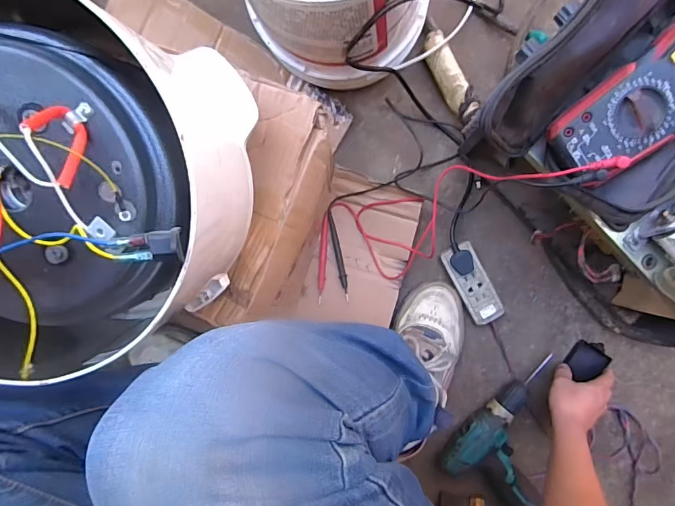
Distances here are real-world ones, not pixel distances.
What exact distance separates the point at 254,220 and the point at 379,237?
8.56 inches

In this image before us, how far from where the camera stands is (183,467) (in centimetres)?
18.1

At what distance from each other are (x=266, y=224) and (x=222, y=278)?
0.274 ft

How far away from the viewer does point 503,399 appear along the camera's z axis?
0.641 metres

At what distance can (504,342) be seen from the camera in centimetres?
66.1

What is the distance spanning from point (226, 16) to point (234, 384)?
62.5cm

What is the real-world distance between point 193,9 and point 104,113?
16.86 inches

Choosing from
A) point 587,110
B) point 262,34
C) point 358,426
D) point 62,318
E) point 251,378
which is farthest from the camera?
point 262,34

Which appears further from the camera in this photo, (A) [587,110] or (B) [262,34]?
(B) [262,34]

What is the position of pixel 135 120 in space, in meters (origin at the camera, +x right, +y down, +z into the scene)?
(-0.141, -0.091, 0.320)

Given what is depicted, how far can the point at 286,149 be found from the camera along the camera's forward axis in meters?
0.502

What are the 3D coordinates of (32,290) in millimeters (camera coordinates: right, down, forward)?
(-226, 31, 330)

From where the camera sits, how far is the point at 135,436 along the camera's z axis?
193 millimetres

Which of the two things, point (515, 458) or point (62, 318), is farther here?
point (515, 458)

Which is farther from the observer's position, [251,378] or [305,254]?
[305,254]

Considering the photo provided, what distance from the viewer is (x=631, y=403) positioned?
0.652 metres

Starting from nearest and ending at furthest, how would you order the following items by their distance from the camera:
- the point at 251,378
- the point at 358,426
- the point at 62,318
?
the point at 251,378
the point at 358,426
the point at 62,318

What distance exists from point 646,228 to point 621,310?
24.2 centimetres

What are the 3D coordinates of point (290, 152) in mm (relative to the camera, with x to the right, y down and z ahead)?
(-51, -110, 499)

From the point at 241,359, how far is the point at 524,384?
0.569m

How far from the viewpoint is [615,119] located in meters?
0.387

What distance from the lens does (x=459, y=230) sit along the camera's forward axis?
673 mm

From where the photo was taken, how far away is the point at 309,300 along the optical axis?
648 millimetres
